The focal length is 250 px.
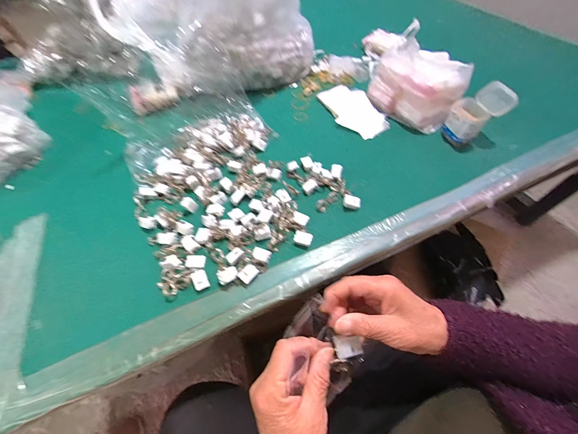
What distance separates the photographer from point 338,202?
46.7cm

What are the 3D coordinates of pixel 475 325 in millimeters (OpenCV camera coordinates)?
(184, 107, 246)

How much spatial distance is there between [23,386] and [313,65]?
0.884 meters

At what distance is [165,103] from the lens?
559mm

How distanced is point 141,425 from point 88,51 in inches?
43.69

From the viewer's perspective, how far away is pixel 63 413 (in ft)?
2.605

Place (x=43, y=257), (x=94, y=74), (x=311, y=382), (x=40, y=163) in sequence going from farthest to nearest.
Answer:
1. (x=94, y=74)
2. (x=40, y=163)
3. (x=43, y=257)
4. (x=311, y=382)

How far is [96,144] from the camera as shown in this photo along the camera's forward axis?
606 millimetres

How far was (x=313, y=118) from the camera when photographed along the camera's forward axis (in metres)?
0.616

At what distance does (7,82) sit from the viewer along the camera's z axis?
76.2 cm

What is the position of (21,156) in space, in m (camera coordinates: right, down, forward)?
(-0.603, -0.136, 0.562)

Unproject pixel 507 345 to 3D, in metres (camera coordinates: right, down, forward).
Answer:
(0.207, 0.121, 0.236)

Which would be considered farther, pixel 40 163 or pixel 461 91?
pixel 40 163

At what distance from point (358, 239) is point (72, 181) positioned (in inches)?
24.35

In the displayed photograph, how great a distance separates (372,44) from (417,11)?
474mm

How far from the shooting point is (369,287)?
262 mm

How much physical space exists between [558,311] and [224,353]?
3.842 ft

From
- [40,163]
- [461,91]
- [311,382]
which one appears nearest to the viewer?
[311,382]

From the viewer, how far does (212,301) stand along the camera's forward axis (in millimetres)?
381

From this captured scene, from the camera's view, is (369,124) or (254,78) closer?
(369,124)

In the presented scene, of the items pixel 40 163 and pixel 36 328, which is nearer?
pixel 36 328

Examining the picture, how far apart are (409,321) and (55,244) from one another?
587mm

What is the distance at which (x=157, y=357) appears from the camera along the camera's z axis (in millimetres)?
349
